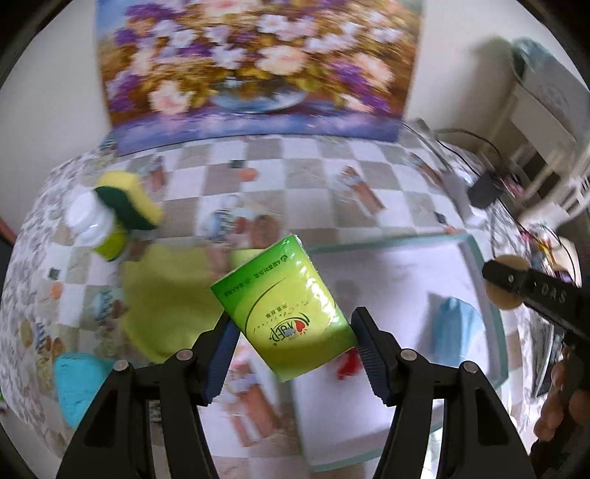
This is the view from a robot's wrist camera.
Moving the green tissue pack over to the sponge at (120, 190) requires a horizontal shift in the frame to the left.
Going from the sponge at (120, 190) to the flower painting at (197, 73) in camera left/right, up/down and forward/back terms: 3.3 cm right, 23.0 cm up and 7.4 cm forward.
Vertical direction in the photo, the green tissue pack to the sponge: up.
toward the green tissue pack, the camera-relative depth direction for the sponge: closer
